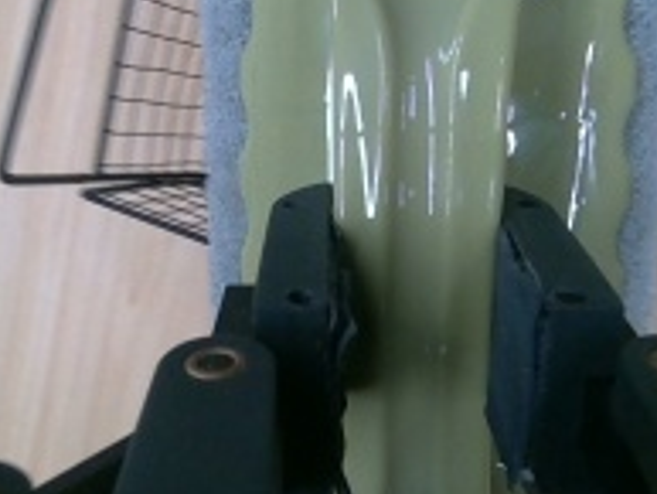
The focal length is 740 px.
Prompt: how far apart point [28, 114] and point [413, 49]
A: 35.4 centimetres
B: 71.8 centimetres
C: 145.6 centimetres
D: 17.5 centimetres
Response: A

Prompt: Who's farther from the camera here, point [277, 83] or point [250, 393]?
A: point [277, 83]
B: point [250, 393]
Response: A

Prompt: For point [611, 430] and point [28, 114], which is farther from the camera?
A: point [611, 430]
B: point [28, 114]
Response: B

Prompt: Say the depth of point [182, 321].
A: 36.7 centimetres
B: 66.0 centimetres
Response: A

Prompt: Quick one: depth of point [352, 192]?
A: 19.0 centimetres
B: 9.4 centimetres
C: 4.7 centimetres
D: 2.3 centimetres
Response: B

